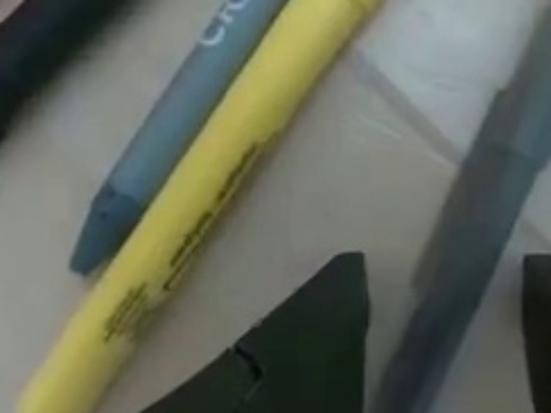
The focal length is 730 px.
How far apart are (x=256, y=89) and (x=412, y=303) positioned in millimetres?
36

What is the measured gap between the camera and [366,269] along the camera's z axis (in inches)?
3.99

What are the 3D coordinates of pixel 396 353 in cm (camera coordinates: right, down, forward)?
(1.7, 2.0, 10.1)

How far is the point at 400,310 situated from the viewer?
10.1 cm

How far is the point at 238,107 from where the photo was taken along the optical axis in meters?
0.095

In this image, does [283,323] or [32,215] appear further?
[32,215]

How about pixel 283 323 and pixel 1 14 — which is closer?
pixel 283 323

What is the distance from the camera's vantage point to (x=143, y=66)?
10.4 centimetres

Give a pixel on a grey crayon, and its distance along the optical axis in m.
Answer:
(260, 21), 0.098 m

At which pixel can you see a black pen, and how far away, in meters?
[80, 21], 0.102 meters

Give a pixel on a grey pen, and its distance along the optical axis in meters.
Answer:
(518,134), 0.097 meters

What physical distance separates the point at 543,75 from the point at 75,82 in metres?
0.064

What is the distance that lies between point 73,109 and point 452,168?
0.053m

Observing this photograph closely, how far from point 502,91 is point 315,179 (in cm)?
2.9

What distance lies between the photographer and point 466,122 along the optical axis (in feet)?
0.329

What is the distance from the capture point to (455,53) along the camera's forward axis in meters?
0.101

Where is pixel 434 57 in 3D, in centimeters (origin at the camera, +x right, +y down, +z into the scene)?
(2.3, -2.1, 10.1)

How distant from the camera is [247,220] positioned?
0.337 feet

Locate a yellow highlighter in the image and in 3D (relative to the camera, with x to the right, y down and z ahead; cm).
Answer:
(305, 46), at (0.4, -2.1, 9.5)

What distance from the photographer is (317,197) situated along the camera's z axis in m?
0.102
